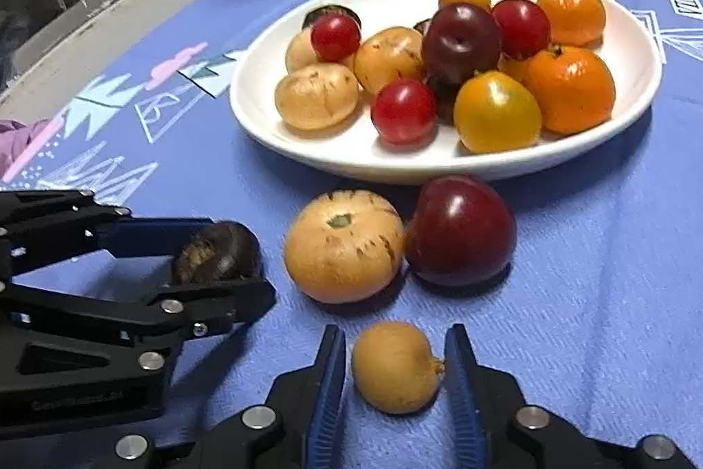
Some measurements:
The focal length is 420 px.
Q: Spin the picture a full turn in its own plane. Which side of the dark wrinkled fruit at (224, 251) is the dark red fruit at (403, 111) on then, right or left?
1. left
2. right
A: 2. right
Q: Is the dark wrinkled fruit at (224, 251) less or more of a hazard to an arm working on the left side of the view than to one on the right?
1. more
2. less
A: 1. more
